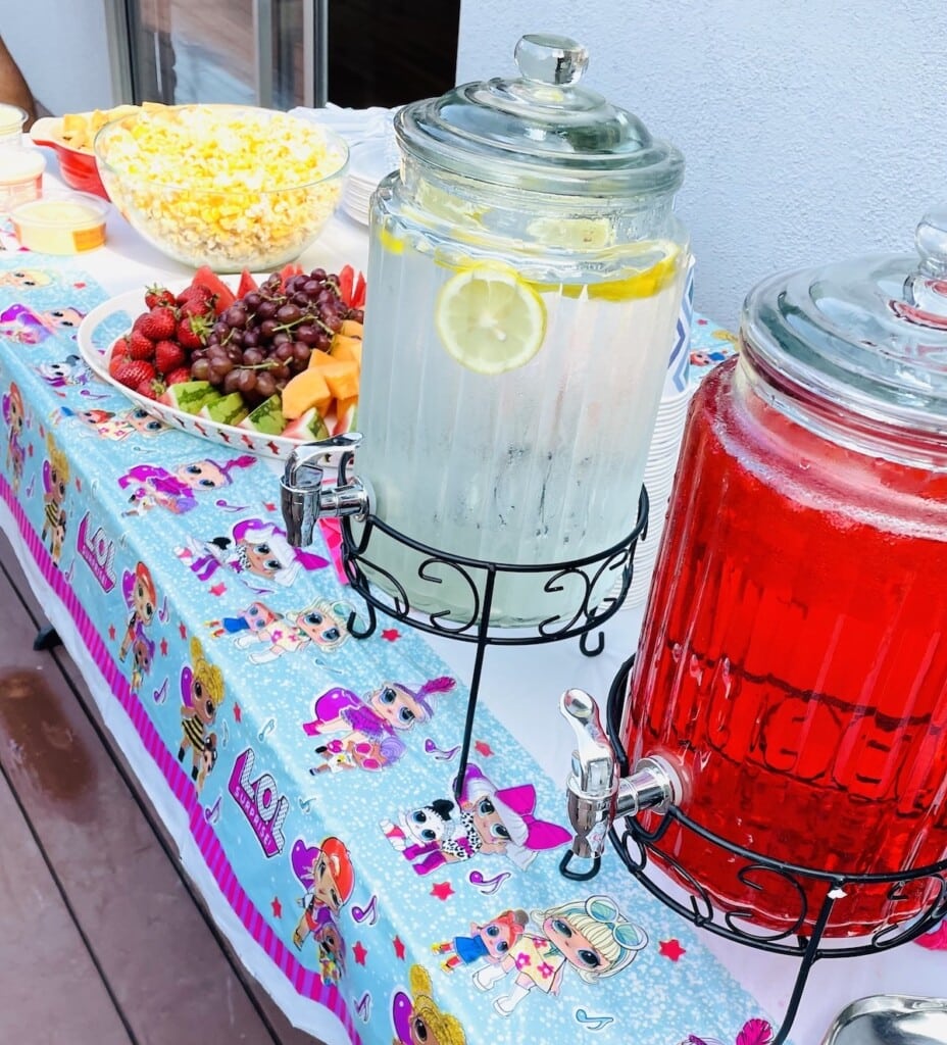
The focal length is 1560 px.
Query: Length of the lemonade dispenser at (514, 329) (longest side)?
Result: The estimated length of the lemonade dispenser at (514, 329) is 35.2 cm.
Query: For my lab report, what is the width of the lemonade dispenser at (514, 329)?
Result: The lemonade dispenser at (514, 329) is roughly 18.3 cm across.
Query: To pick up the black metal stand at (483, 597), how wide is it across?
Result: To fit around the black metal stand at (483, 597), the fingers should spread 17.9 cm.
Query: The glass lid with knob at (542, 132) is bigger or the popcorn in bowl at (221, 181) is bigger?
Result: Between the popcorn in bowl at (221, 181) and the glass lid with knob at (542, 132), the bigger item is the popcorn in bowl.
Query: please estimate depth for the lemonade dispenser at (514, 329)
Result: From the viewpoint of this photo, the lemonade dispenser at (514, 329) is 91.7 cm away.
